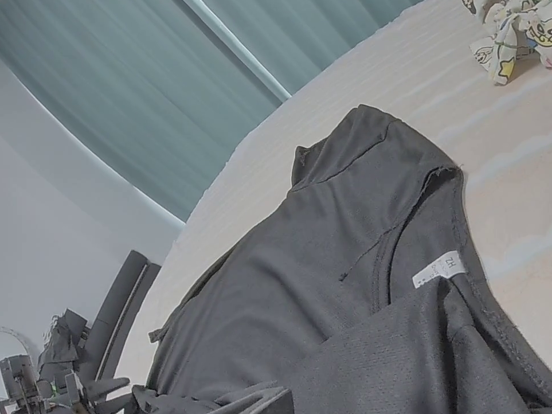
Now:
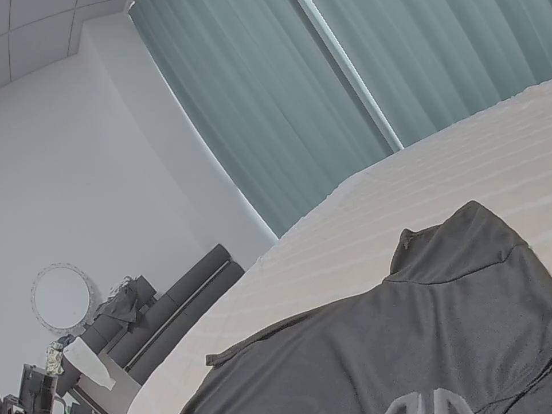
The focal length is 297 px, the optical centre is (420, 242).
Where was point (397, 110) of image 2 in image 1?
[278, 60]
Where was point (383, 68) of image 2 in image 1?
[256, 20]
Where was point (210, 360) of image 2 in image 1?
[153, 337]
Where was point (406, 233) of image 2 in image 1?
[299, 150]
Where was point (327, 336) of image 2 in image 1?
[250, 259]
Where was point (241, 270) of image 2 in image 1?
[159, 266]
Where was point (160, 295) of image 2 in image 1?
[91, 322]
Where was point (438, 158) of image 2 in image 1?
[324, 91]
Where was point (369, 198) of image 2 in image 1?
[266, 147]
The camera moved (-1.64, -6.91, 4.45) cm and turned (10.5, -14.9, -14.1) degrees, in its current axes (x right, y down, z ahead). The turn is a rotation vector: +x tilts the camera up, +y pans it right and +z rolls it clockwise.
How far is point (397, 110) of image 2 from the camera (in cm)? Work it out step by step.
In image 1: (278, 60)
Lens distortion: too large to triangulate
Estimated depth ~ 161.3 cm
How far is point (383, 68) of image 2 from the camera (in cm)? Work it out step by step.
In image 1: (256, 20)
Lens distortion: too large to triangulate
Estimated depth ~ 148.5 cm
